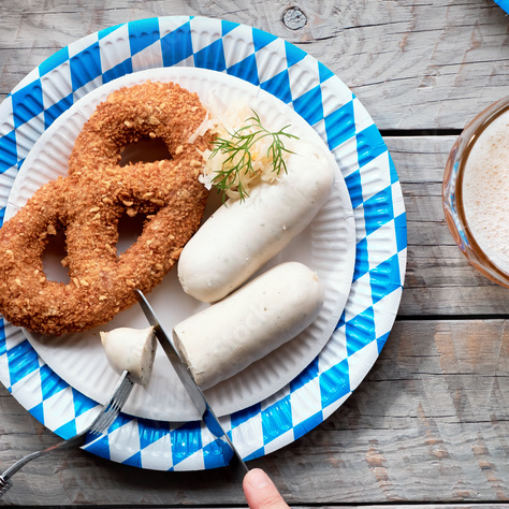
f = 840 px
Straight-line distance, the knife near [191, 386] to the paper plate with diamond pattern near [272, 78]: 6.4 inches.
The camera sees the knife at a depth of 16.2 inches.
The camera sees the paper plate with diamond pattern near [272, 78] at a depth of 17.1 inches.
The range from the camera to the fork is 16.7 inches.
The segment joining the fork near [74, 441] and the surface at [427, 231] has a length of 8.4 inches.
